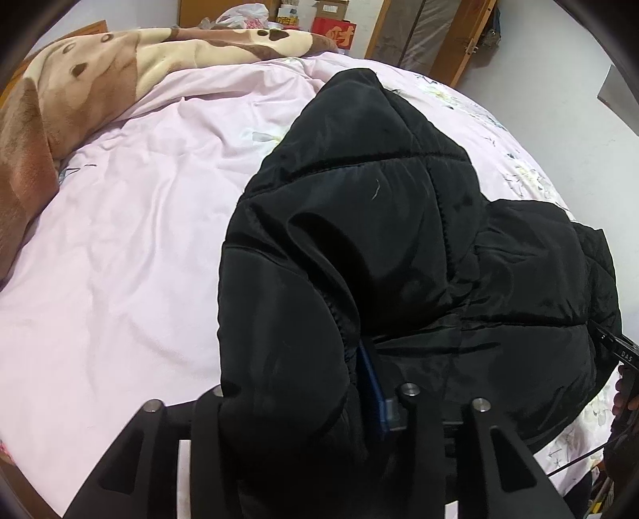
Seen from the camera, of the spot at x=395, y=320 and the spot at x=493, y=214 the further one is the spot at x=493, y=214.
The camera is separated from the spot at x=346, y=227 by 97 mm.
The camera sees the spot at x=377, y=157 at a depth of 109 mm.
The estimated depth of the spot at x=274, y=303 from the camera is 90 mm.
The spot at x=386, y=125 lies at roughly 109 mm from the camera.
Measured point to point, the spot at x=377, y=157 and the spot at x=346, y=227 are 45 mm apart.
